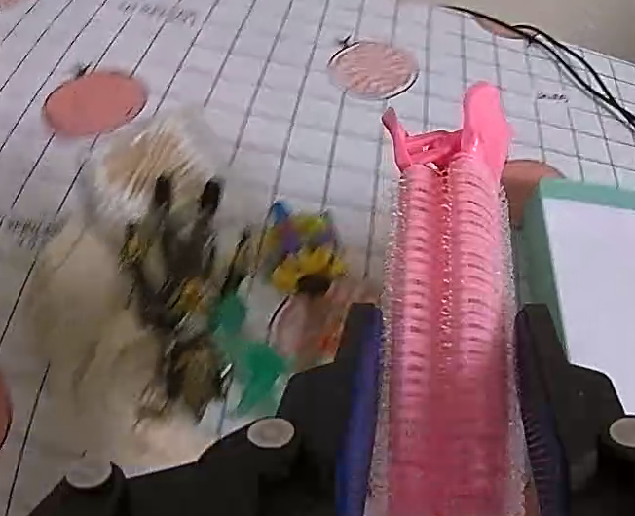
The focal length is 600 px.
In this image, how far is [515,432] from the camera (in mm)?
108

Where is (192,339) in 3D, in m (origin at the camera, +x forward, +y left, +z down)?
(0.235, 0.050, 0.033)

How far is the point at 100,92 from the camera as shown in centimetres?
37.1

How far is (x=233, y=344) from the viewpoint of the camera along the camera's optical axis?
24.8 cm

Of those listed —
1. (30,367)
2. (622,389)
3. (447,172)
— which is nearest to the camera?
(447,172)

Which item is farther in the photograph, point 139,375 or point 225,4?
point 225,4

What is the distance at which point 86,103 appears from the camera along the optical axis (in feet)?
1.191

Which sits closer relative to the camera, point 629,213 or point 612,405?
point 612,405

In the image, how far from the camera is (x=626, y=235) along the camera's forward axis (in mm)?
354

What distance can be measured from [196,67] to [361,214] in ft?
0.534

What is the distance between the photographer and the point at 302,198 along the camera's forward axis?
1.134 feet

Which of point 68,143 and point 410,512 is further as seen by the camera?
point 68,143

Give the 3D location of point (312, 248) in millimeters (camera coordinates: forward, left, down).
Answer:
(288, 3, -4)

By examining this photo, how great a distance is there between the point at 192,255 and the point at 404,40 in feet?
0.939

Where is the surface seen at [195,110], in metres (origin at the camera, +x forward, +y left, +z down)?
(0.374, 0.081, -0.092)

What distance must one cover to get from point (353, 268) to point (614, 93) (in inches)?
11.99

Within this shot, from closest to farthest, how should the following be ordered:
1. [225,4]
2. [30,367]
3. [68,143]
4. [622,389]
[30,367], [622,389], [68,143], [225,4]

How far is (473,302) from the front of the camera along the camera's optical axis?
0.376 feet

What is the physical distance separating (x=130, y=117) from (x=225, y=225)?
10.3cm

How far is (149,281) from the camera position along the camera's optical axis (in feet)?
0.822

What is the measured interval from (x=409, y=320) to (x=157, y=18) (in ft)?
1.277

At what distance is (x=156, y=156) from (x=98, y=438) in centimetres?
14.8

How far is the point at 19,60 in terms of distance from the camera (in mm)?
378
